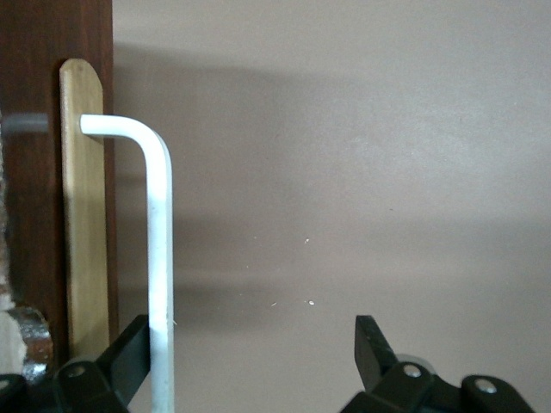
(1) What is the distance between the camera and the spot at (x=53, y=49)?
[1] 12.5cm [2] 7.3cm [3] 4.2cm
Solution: 1
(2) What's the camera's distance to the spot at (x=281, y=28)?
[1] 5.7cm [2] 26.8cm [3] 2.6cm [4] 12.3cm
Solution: 2
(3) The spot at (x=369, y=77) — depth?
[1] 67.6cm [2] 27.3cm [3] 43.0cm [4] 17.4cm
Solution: 2
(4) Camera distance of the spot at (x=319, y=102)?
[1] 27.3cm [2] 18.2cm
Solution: 1
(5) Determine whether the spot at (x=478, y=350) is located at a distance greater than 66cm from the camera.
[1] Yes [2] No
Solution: 2
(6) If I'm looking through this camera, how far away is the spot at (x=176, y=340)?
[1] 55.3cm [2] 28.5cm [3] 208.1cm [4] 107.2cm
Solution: 2
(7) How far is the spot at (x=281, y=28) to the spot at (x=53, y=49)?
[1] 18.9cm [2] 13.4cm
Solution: 1
